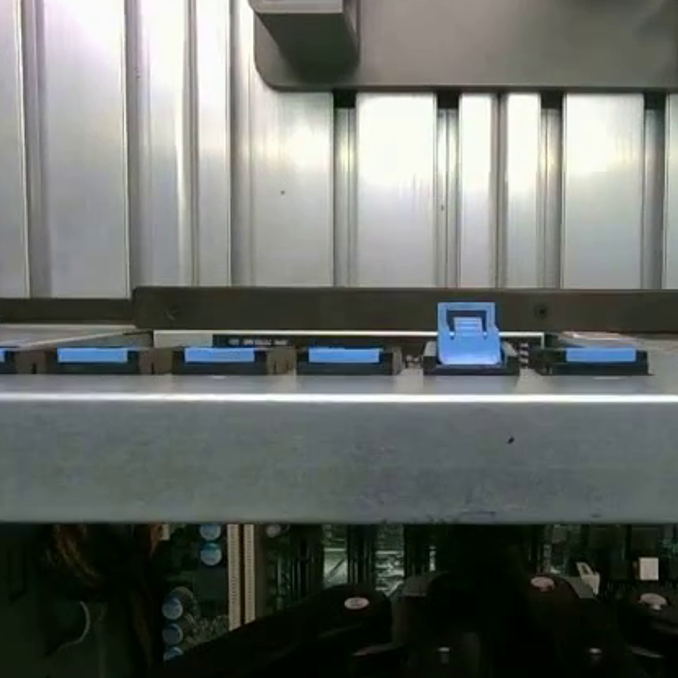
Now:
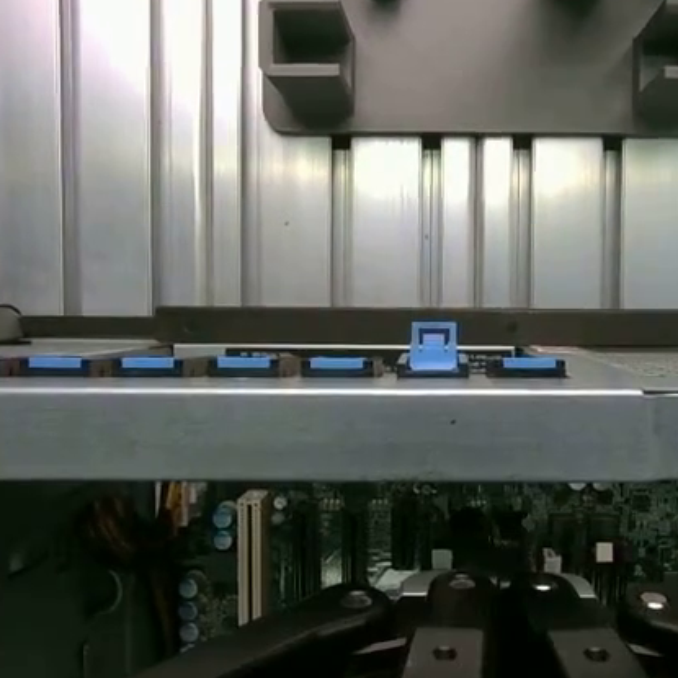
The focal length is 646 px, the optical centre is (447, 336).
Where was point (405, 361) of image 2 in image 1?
[434, 353]
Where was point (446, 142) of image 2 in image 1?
[465, 99]
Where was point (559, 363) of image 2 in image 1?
[640, 355]
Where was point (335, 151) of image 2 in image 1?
[338, 109]
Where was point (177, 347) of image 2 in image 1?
[157, 334]
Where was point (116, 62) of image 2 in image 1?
[86, 6]
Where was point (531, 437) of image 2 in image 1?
[621, 461]
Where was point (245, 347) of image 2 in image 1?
[237, 333]
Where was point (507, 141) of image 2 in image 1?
[534, 97]
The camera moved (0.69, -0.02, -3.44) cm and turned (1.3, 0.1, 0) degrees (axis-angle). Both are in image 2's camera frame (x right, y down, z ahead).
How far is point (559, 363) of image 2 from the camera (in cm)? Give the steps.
In image 1: (640, 355)
Lens distortion: small
With the camera's turn undone = (640, 355) rotated by (-1.3, -0.1, 0) degrees = (639, 370)
Disparity in x = 639 − 559 = 80 px
Pixels from centre = 639 − 447 = 192 px
Depth = (focal length × move right − pixels from centre × move ahead) / disparity = (646 × 0.69 − 192 × (-3.44)) / 80 = (445.74 − (-660.48)) / 80 = 1106.22 / 80 = 13.8 cm
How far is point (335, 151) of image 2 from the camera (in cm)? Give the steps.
In image 1: (338, 109)
Lens distortion: small
With the camera's turn undone = (338, 109) rotated by (-1.3, -0.1, 0) degrees = (338, 125)
Disparity in y = 125 − 151 = -26 px
Pixels from centre = 125 − 336 = -211 px
Depth = (focal length × move down − pixels from centre × move ahead) / disparity = (646 × (-0.02) − (-211) × (-3.44)) / (-26) = (-12.92 − 725.84) / (-26) = -738.76 / (-26) = 28.4 cm
